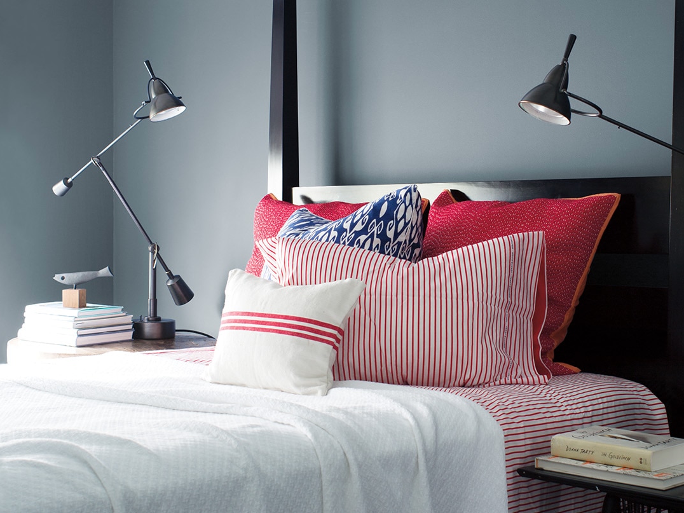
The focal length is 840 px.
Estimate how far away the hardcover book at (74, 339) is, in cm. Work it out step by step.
Endpoints: (16, 336), (131, 339)
Actual span ~ 37.0 cm
Apparent span = sqrt((131 - 16)**2 + (339 - 336)**2) = 115 px
Distance = focal length * actual span / apparent span = 840 * 37.0 / 115 = 270.3 cm
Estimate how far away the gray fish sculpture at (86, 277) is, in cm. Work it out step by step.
Endpoints: (56, 281), (112, 273)
Actual span ~ 18.9 cm
Apparent span = sqrt((112 - 56)**2 + (281 - 273)**2) = 57 px
Distance = focal length * actual span / apparent span = 840 * 18.9 / 57 = 278.5 cm
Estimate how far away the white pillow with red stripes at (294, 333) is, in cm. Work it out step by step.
Endpoints: (205, 378), (363, 283)
Actual span ~ 36.2 cm
Apparent span = sqrt((363 - 205)**2 + (378 - 283)**2) = 184 px
Distance = focal length * actual span / apparent span = 840 * 36.2 / 184 = 165.3 cm
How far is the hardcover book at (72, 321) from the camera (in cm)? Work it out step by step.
Endpoints: (24, 321), (132, 320)
Actual span ~ 34.6 cm
Apparent span = sqrt((132 - 24)**2 + (321 - 320)**2) = 108 px
Distance = focal length * actual span / apparent span = 840 * 34.6 / 108 = 269.1 cm
